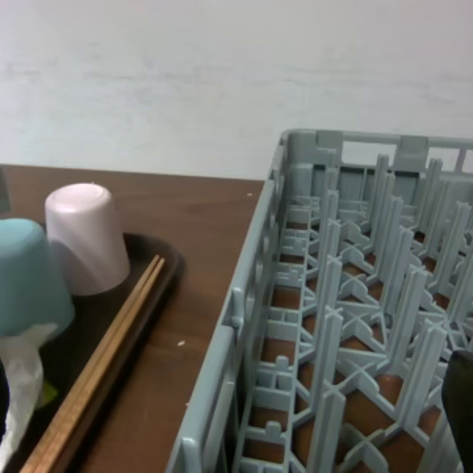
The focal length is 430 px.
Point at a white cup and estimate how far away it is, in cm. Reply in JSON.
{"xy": [83, 222], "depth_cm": 35.6}
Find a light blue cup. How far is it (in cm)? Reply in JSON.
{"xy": [16, 283], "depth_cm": 30.4}
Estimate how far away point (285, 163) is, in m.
0.472
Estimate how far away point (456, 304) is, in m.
0.340
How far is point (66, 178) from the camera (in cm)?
63.4
